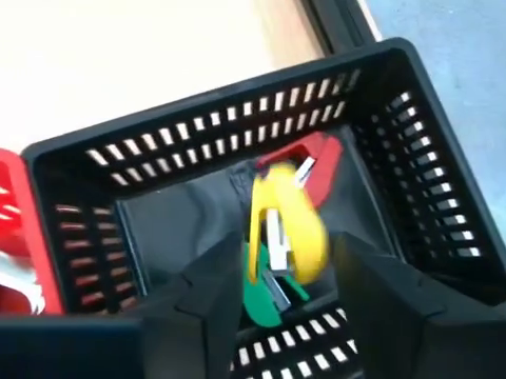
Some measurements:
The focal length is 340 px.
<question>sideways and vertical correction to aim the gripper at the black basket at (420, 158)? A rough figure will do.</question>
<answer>6 cm to the right and 2 cm up</answer>
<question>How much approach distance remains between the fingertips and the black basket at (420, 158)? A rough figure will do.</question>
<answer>Roughly 5 cm</answer>
